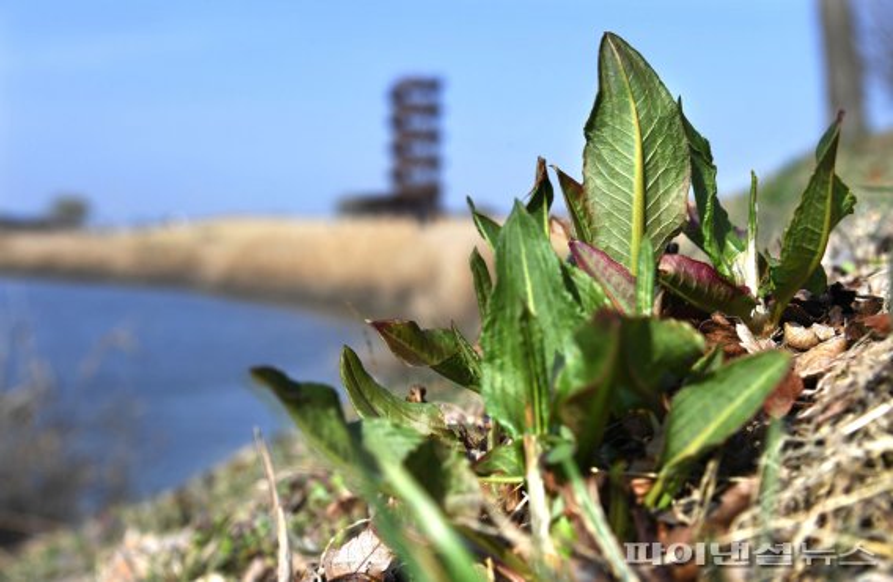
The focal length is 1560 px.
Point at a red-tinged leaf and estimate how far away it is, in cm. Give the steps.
Location: (433, 349)
Endpoints: (370, 321), (480, 373)
Apparent span = √((480 - 370)² + (373 - 321)²) = 122 px
Physical span ≈ 3.8 cm
Depth = focal length · physical span / apparent span = 1560 · 3.8 / 122 = 48.6 cm
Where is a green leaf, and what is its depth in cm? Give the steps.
Location: (634, 156)
Endpoints: (618, 36), (634, 272)
Apparent span = √((634 - 618)² + (272 - 36)²) = 237 px
Physical span ≈ 7.4 cm
Depth = focal length · physical span / apparent span = 1560 · 7.4 / 237 = 48.7 cm
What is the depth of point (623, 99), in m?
0.49
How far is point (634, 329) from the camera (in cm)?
41.5
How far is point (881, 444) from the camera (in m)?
0.42
